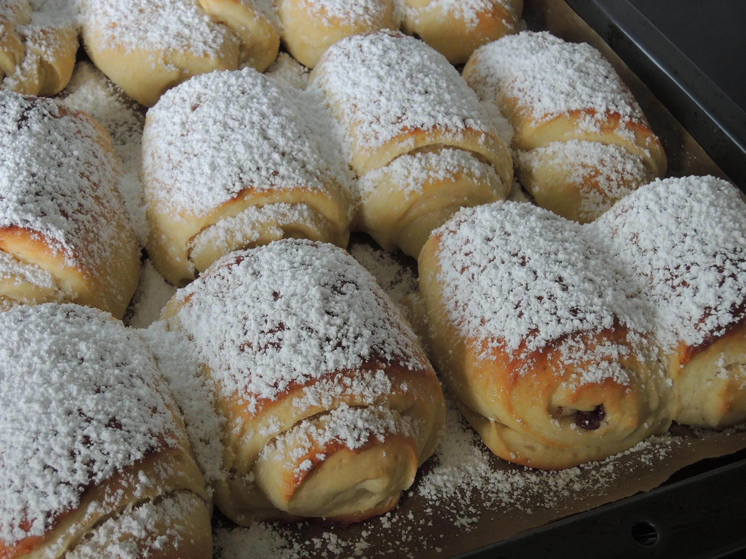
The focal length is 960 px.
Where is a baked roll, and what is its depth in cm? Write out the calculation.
Location: (310, 384)
Opposite edges: (247, 252), (370, 514)
Size in pixels = sqrt((370 - 247)^2 + (514 - 252)^2) = 289 px
True size: about 8.5 cm
Depth = focal length * true size / size in pixels = 960 * 8.5 / 289 = 28.2 cm
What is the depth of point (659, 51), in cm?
37.6
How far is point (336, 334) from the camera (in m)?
0.282
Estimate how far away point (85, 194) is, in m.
0.328
